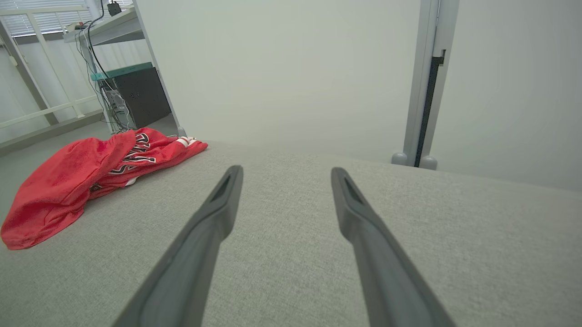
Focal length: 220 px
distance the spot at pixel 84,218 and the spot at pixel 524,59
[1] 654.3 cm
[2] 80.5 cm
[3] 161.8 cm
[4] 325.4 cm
[2]
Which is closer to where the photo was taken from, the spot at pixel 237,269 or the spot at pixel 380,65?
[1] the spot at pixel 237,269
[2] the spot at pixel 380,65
[1]
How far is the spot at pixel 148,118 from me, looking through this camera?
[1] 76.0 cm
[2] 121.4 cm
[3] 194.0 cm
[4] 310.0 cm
[3]
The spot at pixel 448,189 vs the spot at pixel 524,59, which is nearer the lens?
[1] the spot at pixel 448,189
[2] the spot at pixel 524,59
[1]
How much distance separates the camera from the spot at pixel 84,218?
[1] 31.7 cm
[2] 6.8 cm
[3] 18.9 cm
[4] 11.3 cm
[1]
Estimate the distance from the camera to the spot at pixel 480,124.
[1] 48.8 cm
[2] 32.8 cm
[1]
